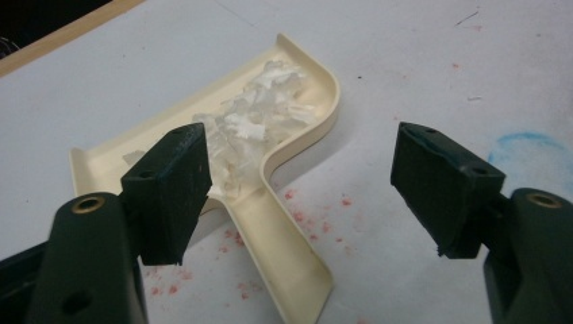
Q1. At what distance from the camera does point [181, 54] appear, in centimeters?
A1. Somewhere near 27 cm.

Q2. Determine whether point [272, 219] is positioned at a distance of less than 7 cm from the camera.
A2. No.

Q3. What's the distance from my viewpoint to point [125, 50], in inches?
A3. The camera is 11 in from point [125, 50].

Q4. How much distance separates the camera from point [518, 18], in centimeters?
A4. Somewhere near 21 cm.

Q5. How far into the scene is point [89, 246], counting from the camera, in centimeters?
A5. The camera is 6 cm from point [89, 246].

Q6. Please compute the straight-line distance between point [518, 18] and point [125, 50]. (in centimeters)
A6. It's about 34 cm.

